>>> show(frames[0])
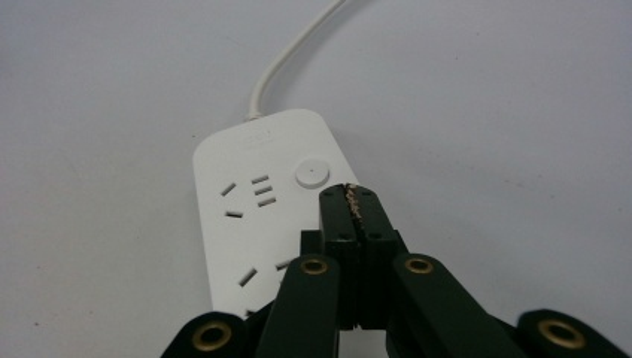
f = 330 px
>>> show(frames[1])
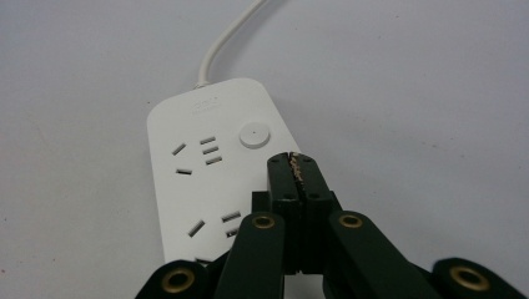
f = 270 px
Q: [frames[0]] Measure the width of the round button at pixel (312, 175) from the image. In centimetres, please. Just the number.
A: 1.4
